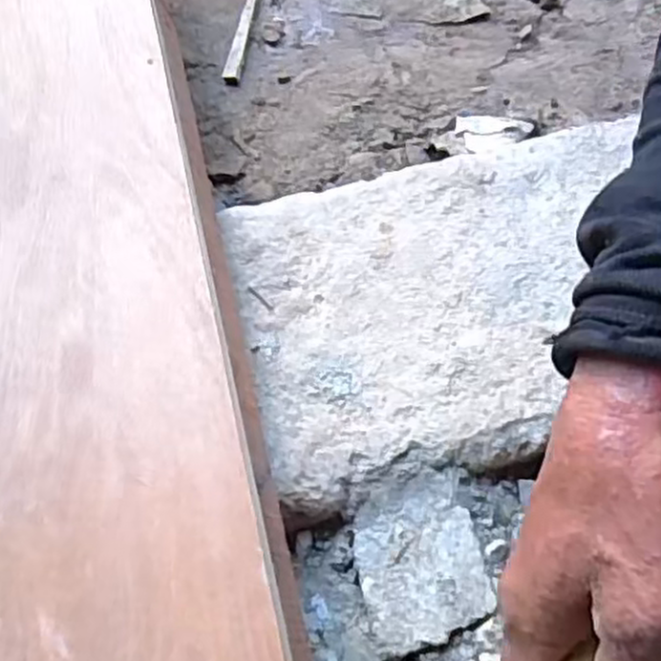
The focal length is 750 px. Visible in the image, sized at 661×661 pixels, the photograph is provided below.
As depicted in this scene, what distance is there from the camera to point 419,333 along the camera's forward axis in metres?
0.532

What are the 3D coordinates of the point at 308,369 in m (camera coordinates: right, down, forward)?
(-0.015, 0.025, 0.529)

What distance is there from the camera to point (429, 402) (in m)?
0.508

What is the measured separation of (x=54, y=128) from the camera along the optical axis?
59.6 centimetres

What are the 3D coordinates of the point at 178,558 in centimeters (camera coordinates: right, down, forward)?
(-8.1, 12.0, 42.7)

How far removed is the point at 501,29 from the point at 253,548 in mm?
614

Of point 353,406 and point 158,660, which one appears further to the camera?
point 353,406

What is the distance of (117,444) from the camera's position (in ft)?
1.521

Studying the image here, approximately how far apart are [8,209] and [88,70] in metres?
0.139

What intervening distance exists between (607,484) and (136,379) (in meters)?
0.320

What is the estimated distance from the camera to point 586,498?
239 mm

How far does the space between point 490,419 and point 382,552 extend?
108 mm

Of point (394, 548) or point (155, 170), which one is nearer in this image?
point (394, 548)

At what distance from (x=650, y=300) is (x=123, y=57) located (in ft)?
1.671

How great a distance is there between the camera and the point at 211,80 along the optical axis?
0.769m

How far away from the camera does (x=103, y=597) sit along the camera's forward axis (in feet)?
1.420

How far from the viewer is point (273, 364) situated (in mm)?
533

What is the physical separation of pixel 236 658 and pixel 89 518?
121 millimetres

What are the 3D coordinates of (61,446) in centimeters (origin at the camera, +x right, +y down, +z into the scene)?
(-16.3, 6.8, 47.7)

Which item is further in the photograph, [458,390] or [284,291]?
[284,291]

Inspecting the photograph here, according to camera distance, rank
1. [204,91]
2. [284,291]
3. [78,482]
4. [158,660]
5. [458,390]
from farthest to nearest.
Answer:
[204,91]
[284,291]
[458,390]
[78,482]
[158,660]

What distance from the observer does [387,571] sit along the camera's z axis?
0.485m

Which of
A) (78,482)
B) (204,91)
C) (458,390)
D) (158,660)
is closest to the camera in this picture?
(158,660)
